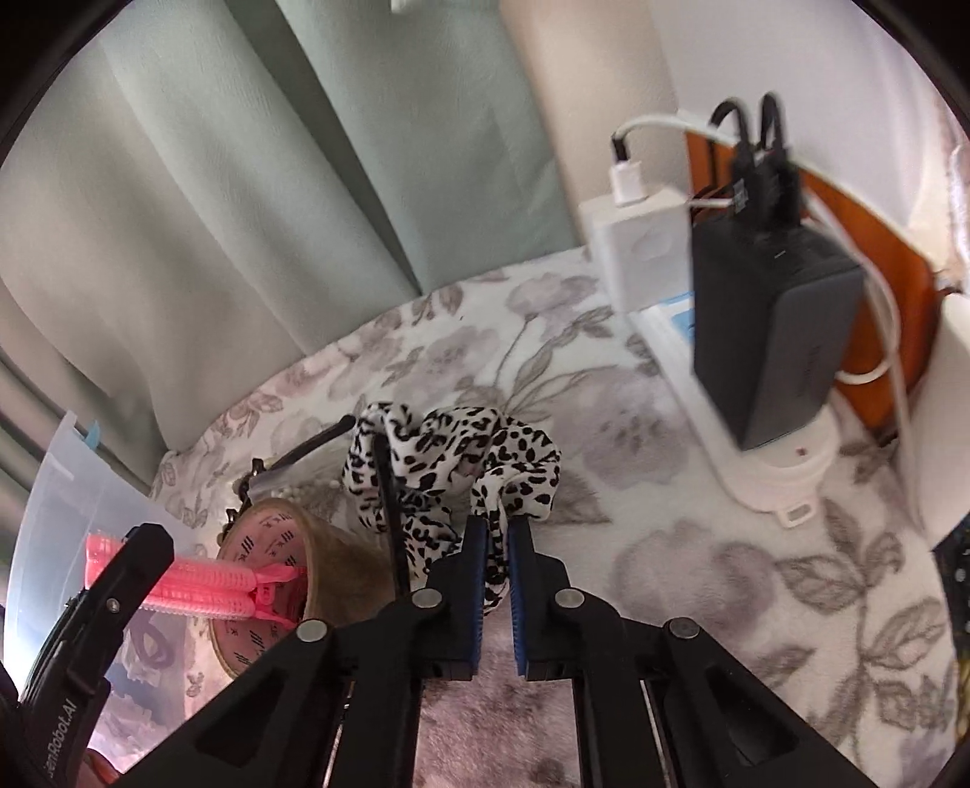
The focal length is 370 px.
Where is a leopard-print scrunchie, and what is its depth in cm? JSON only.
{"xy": [461, 455], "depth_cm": 13.8}
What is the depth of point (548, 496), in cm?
13.4
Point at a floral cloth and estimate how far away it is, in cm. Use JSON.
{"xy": [698, 558], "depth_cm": 11.4}
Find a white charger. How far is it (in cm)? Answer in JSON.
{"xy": [643, 243], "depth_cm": 13.1}
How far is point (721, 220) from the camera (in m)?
0.074
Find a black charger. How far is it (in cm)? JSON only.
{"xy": [770, 340], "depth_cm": 6.6}
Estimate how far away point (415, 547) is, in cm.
13.0
